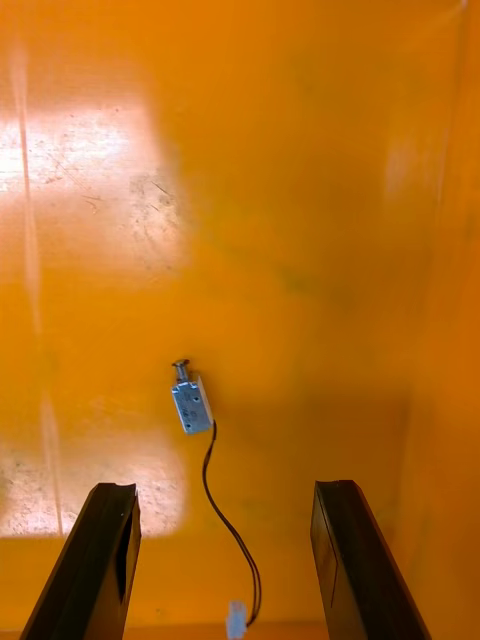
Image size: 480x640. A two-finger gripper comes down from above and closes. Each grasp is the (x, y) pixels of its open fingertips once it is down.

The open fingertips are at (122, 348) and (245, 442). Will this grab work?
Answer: Yes

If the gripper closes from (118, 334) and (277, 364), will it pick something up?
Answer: No

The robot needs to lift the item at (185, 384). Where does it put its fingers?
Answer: [[150, 402], [231, 379]]

